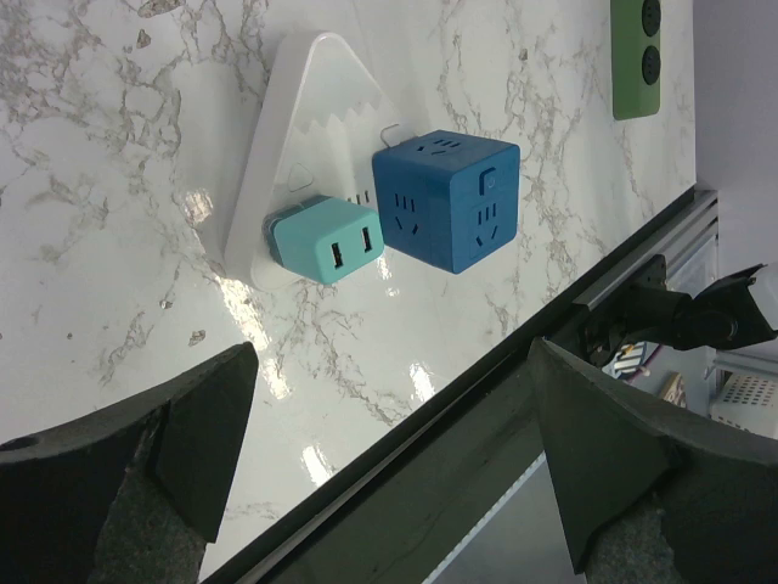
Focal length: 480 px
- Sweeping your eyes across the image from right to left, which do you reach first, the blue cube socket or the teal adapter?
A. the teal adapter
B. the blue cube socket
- B
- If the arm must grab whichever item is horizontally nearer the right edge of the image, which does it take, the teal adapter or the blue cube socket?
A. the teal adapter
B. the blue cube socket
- B
